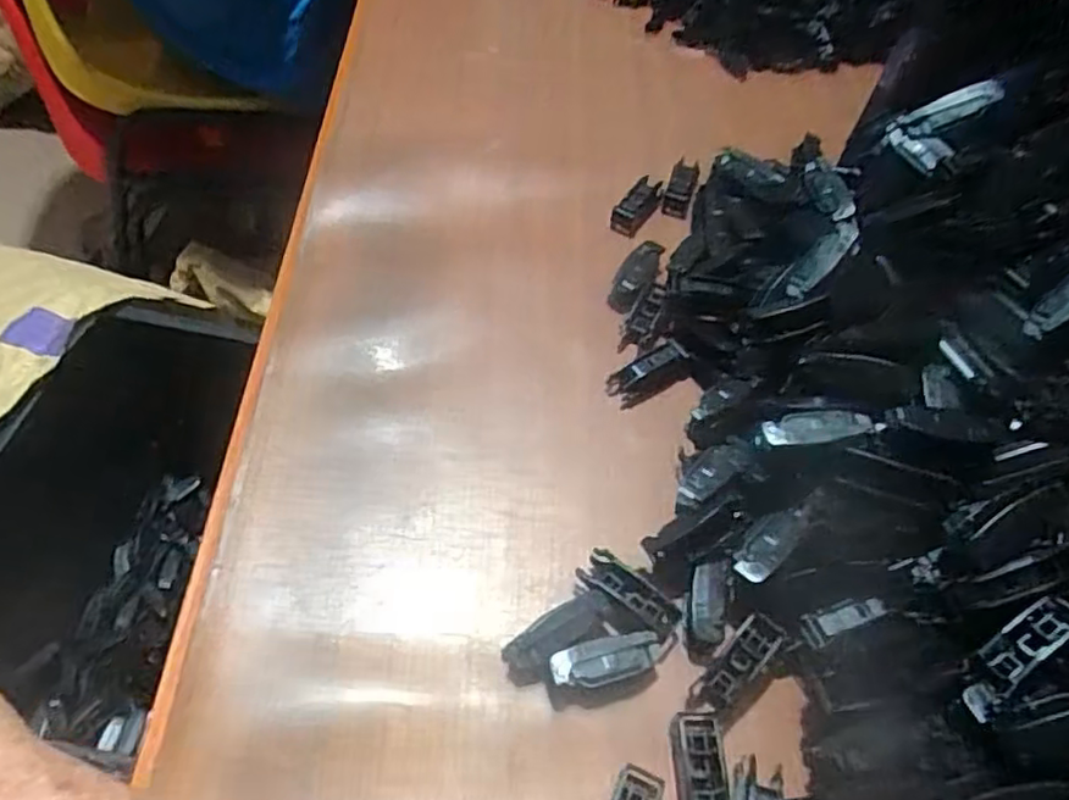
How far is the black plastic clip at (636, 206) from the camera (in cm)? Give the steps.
Edge pixels: (661, 181), (616, 233)
True size ≈ 4.5 cm
Size in the image = √((661 − 616)² + (233 − 181)²) = 69 px
Focal length ≈ 770 px
Distance from the camera = focal length × true size ÷ size in the image = 770 × 4.5 ÷ 69 = 50.2 cm
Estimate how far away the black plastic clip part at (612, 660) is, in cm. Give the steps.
Edge pixels: (550, 674), (661, 647)
True size ≈ 4.8 cm
Size in the image = √((661 − 550)² + (674 − 647)²) = 114 px
Distance from the camera = focal length × true size ÷ size in the image = 770 × 4.8 ÷ 114 = 32.4 cm
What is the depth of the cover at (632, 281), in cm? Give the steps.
Edge pixels: (659, 244), (609, 307)
True size ≈ 4.9 cm
Size in the image = √((659 − 609)² + (307 − 244)²) = 80 px
Distance from the camera = focal length × true size ÷ size in the image = 770 × 4.9 ÷ 80 = 47.2 cm
